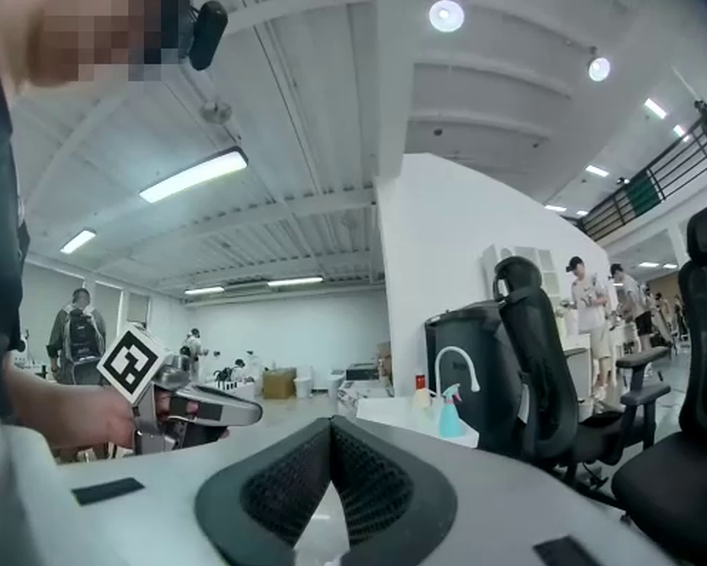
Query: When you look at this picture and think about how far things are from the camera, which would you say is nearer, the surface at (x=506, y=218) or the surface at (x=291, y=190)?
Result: the surface at (x=291, y=190)
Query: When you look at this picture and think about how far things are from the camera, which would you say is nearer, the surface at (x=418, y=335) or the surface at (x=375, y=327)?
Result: the surface at (x=418, y=335)
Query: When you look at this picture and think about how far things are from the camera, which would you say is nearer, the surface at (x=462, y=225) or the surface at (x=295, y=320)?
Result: the surface at (x=462, y=225)
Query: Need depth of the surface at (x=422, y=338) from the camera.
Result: roughly 1.60 m
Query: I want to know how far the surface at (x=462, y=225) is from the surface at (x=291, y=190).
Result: roughly 2.28 m
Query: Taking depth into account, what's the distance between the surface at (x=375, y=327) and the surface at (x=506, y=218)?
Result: roughly 3.71 m
